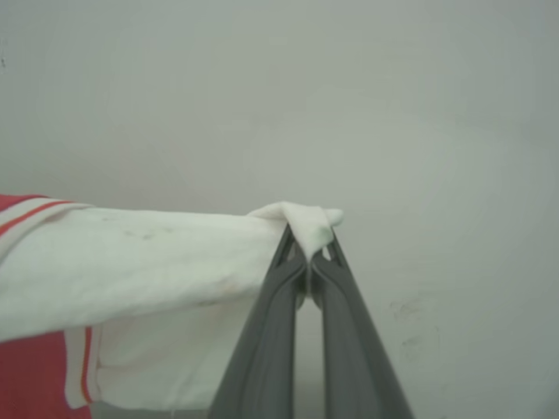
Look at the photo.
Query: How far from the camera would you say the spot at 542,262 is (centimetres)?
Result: Roughly 47 centimetres.
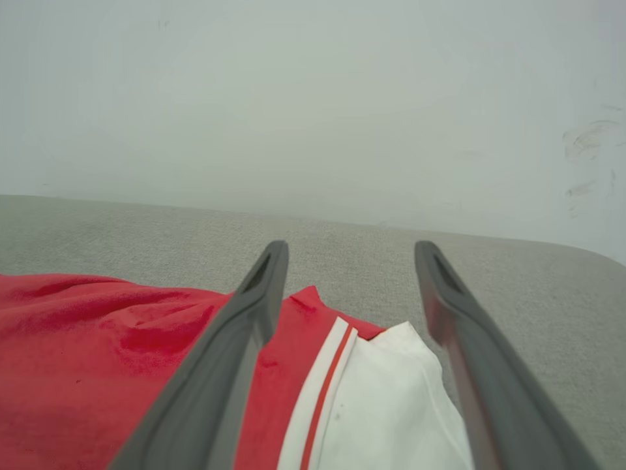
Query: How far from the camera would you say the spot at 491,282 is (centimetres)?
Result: Roughly 31 centimetres.
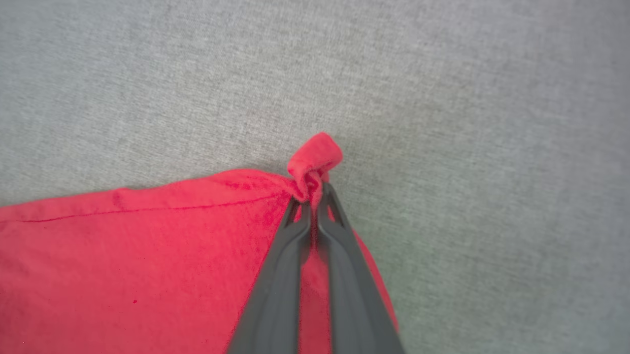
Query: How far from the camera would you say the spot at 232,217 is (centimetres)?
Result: Roughly 12 centimetres.
